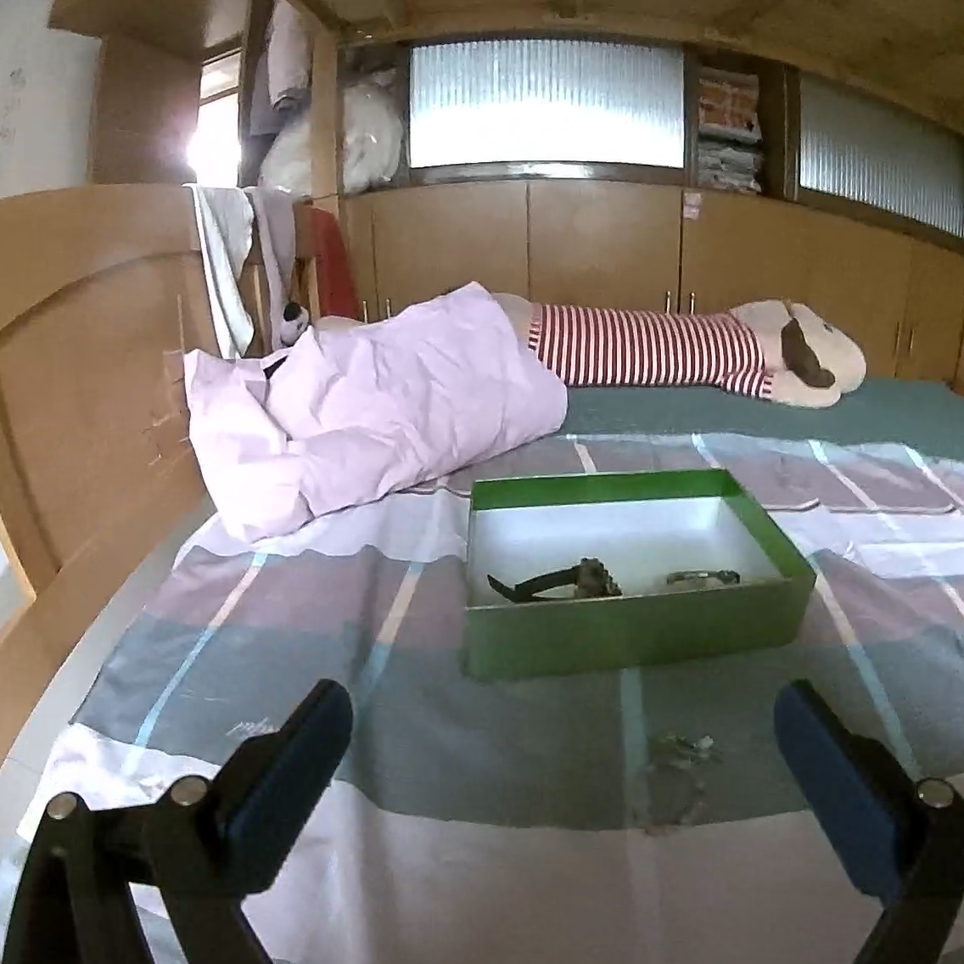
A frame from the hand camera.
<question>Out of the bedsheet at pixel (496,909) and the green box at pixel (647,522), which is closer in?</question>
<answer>bedsheet</answer>
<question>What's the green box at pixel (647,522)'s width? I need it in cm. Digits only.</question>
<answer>30.1</answer>
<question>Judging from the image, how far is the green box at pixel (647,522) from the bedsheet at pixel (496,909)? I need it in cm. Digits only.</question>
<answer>41.2</answer>
